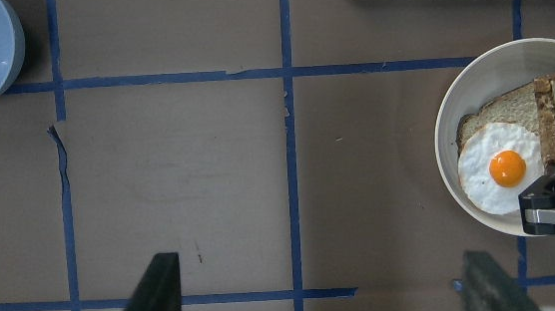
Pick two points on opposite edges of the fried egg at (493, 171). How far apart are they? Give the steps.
Real size ≈ 8.9 cm
Endpoints: (473, 201), (525, 128)
Size in pixels = √((525 - 473)² + (201 - 128)²) = 90 px
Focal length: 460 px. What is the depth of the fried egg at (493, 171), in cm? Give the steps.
Depth = focal length × real size / size in pixels = 460 × 8.9 / 90 = 45.5 cm
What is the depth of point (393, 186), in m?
0.491
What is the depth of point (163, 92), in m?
0.488
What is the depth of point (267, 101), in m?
0.487
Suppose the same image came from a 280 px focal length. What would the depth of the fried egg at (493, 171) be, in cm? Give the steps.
Depth = focal length × real size / size in pixels = 280 × 8.9 / 90 = 27.7 cm
